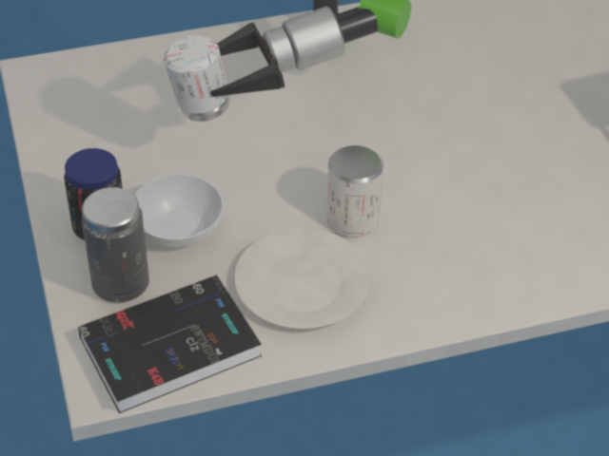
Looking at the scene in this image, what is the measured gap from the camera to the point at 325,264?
1.696m

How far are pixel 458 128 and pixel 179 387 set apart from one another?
2.036ft

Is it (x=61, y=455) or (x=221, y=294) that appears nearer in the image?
(x=221, y=294)

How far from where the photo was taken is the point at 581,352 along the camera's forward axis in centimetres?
265.8

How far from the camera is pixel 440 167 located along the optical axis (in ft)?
6.029

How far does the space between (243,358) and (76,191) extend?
0.314m

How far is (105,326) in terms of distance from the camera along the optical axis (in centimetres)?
159.0

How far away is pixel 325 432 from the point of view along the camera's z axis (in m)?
2.507

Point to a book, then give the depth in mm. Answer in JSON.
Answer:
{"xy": [168, 343], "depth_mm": 1572}

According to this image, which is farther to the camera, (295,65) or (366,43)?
(366,43)

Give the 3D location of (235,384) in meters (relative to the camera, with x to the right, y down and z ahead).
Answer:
(-0.085, 0.193, 1.560)

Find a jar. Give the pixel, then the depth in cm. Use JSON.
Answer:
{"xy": [115, 244], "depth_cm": 156.3}

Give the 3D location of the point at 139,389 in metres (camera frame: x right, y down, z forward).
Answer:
(-0.198, 0.194, 1.522)

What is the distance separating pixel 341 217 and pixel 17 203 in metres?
1.424

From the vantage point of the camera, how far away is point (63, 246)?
1.717m

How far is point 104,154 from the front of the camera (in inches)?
65.99

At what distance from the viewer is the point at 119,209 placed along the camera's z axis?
156.3 centimetres

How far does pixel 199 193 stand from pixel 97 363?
318mm
